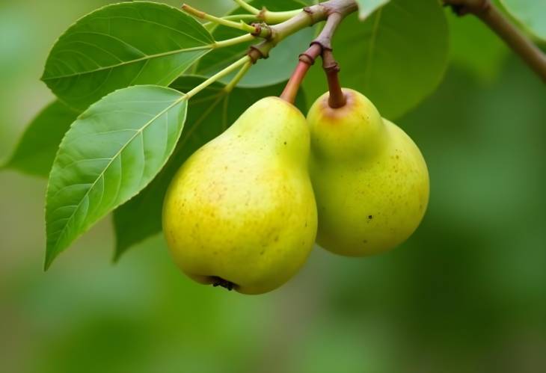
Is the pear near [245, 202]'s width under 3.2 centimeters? Nope
